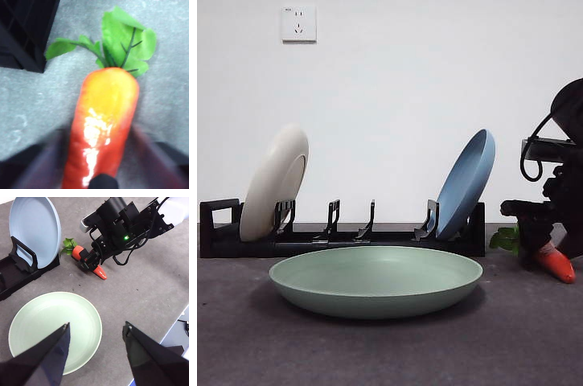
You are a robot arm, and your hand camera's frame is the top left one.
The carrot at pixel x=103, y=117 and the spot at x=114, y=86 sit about 2.0 cm from each other.
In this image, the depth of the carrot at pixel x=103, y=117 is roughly 10.3 cm.
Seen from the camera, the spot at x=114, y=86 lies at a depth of 10.5 cm.
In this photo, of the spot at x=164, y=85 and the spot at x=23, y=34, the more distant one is the spot at x=164, y=85.
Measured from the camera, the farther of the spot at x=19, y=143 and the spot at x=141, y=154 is the spot at x=19, y=143.
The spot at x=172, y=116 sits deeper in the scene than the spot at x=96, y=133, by 3.2 cm.
